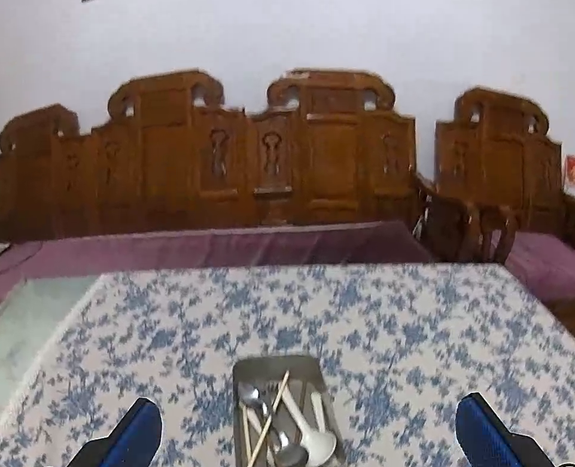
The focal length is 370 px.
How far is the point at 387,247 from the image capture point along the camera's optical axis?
127.4 cm

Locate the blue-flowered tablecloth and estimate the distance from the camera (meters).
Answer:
[370,320], 0.672 meters

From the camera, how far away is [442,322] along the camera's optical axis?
0.656m

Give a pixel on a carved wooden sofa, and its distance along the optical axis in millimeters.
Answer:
(214, 176), 1494 millimeters

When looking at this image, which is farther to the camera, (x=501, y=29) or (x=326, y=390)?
(x=501, y=29)

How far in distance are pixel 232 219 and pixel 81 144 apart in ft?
2.668

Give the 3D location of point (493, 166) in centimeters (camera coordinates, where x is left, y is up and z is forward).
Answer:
(-91.9, 33.9, 147.3)

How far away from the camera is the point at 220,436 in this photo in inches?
16.70

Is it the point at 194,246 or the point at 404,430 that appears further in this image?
the point at 194,246

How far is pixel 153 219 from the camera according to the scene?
1507 millimetres

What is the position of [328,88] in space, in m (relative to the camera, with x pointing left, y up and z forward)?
(-0.161, 0.607, 1.442)

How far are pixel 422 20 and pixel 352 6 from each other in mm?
307

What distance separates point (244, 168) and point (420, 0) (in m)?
1.090

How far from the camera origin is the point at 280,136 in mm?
1479

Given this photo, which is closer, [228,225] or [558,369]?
[558,369]

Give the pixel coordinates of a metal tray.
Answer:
(243, 463)

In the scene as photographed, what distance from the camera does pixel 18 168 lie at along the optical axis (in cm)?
147.9

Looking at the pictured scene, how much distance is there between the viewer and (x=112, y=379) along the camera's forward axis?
520mm

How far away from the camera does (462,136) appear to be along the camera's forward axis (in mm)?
1465

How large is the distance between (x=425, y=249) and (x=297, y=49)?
3.154 feet
